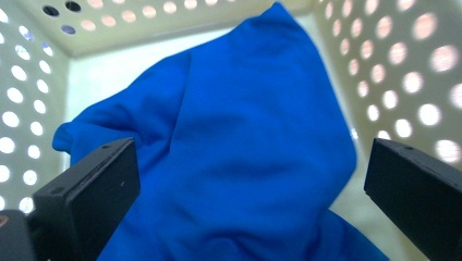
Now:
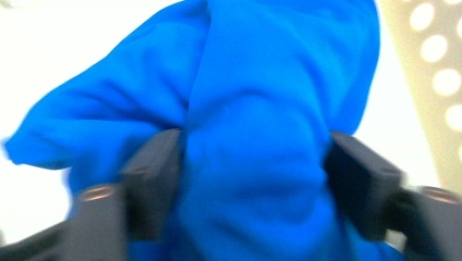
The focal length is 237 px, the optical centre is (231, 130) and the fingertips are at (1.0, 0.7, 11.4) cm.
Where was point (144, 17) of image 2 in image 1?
[151, 64]
